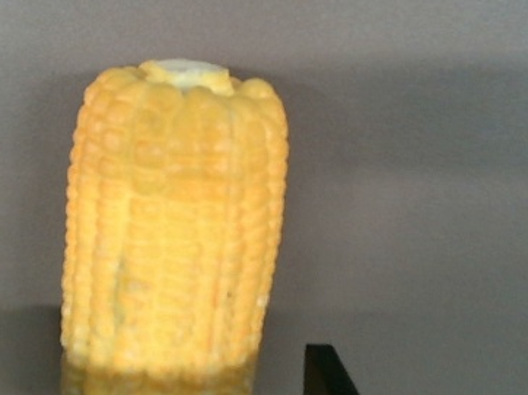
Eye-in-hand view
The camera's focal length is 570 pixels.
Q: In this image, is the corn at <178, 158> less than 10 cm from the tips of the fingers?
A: yes
